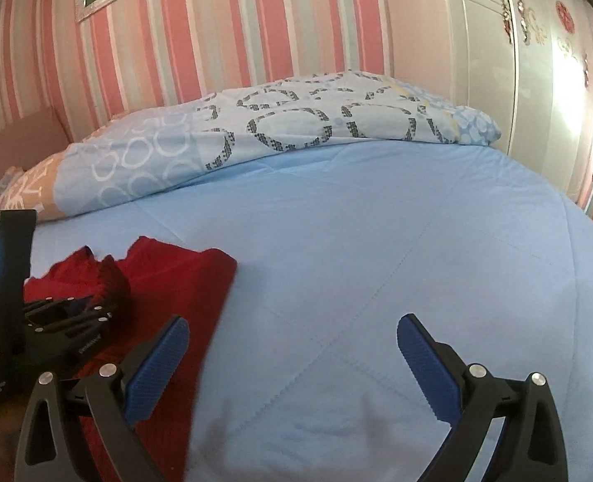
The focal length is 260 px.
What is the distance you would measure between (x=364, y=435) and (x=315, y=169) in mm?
426

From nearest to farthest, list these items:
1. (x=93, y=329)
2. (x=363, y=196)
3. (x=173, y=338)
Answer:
(x=173, y=338) < (x=93, y=329) < (x=363, y=196)

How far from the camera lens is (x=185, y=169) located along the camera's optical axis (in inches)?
18.91

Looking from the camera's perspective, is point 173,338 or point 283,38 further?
point 283,38

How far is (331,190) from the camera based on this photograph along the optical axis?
1.311ft

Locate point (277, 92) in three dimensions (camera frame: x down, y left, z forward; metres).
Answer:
(-0.404, 0.048, 0.611)

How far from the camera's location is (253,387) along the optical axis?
0.585 ft

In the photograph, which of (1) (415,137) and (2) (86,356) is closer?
(2) (86,356)

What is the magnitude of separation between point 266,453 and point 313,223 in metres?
0.273

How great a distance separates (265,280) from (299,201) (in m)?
0.159

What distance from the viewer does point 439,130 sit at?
502 mm

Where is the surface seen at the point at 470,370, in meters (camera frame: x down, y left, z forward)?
(0.042, -0.058, 0.062)

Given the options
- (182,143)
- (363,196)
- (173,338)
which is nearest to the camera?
(173,338)

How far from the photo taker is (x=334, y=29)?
1.019m

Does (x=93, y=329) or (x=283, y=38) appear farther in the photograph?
(x=283, y=38)

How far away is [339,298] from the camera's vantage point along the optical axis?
241 mm

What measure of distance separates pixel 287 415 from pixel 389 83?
867 mm

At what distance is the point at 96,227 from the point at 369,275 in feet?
1.807

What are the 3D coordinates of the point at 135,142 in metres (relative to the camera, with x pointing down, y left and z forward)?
(-0.230, 0.372, 0.478)

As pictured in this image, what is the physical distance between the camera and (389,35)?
1016 millimetres

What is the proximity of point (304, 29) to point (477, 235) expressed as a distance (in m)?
1.352

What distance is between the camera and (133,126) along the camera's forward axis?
569mm

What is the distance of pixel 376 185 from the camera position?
395 millimetres
